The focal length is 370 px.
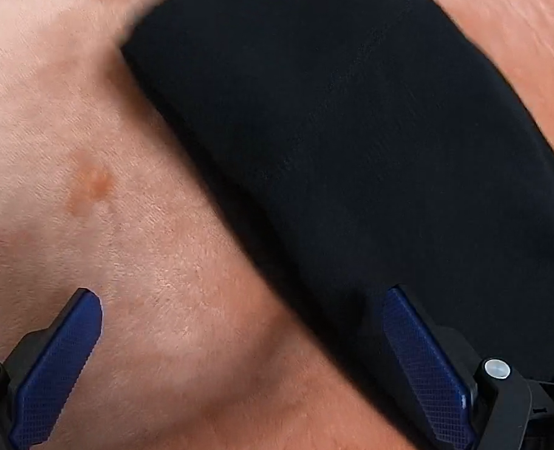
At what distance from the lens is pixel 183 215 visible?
138mm

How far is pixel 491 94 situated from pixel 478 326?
0.122m

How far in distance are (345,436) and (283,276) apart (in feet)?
0.261

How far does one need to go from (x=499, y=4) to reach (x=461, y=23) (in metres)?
0.092

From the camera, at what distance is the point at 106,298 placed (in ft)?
0.403

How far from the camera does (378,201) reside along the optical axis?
153 millimetres

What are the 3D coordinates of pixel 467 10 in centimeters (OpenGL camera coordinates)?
(15.3, 16.2, -23.2)

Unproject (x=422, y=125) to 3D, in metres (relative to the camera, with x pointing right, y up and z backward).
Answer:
(0.069, 0.045, -0.163)

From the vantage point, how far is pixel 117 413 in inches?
4.62

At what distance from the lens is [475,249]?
168 mm

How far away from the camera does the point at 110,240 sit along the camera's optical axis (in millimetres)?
126

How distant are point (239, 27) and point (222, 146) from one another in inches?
1.99

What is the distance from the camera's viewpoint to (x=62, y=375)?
3.28 inches

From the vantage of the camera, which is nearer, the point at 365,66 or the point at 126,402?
the point at 126,402

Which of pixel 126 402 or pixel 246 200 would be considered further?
pixel 246 200

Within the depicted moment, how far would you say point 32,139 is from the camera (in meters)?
0.120

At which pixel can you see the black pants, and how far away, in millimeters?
(362, 122), 151 millimeters

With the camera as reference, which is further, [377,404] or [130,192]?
[377,404]
